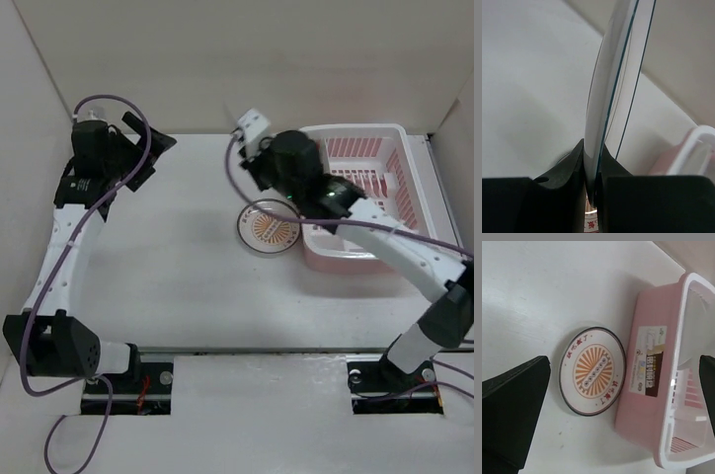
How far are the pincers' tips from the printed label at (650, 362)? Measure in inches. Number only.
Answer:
15.5
